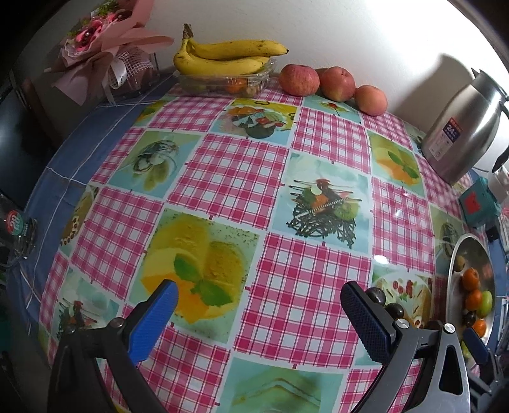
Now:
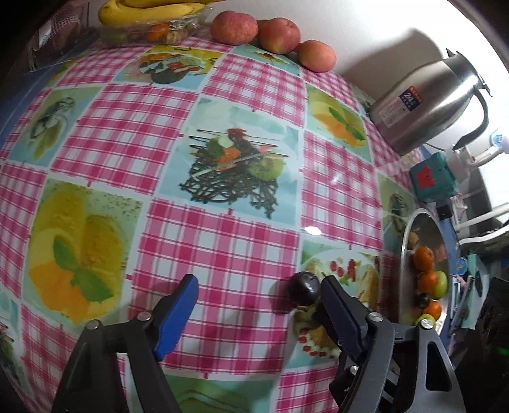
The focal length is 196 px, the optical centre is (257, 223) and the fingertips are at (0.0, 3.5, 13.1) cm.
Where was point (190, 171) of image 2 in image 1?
[293, 213]
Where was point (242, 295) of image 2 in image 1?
[330, 304]
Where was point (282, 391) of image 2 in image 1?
[349, 385]
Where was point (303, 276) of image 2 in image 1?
[372, 290]
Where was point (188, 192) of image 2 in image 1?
[293, 228]
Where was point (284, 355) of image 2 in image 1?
[355, 353]
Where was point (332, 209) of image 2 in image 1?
[394, 240]
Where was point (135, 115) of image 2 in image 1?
[240, 165]
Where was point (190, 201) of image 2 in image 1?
[295, 236]
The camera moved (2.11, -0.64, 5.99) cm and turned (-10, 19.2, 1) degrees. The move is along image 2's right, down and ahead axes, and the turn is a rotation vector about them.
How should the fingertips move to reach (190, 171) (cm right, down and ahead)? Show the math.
Match in image 1: (293, 213)
Lens distortion: too large to triangulate
Depth by eye ~ 14.3 cm
Right of the camera ~ -5.3 cm
Down from the camera ~ -4.1 cm
Offset = (right, down, depth) - fingertips = (-5.3, -4.1, 14.3) - (0.0, 3.5, 13.1) = (-5.3, -7.6, 1.2) cm
Between the fingers? no
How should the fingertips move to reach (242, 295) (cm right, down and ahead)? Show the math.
Match in image 1: (330, 304)
Lens distortion: too large to triangulate
Depth by eye ~ 13.3 cm
Right of the camera ~ -1.1 cm
Down from the camera ~ 5.1 cm
Offset = (right, down, depth) - fingertips = (-1.1, 5.1, 13.3) - (0.0, 3.5, 13.1) = (-1.1, 1.6, 0.2) cm
Between the fingers? maybe
